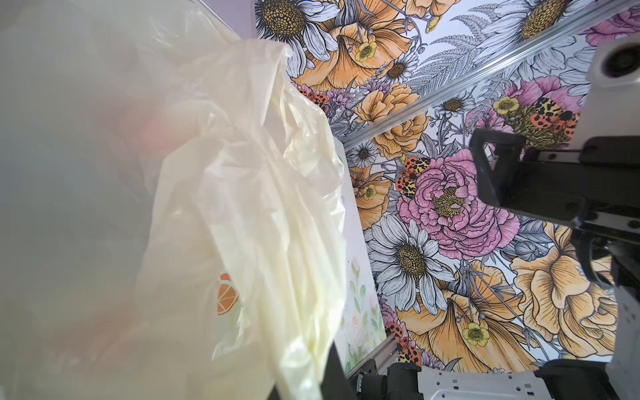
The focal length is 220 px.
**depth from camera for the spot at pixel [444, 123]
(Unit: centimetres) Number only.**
83.3

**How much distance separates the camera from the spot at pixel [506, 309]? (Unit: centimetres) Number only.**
64.1

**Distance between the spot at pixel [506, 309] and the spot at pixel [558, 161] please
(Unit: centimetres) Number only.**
65.0

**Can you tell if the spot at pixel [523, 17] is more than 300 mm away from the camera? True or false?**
True

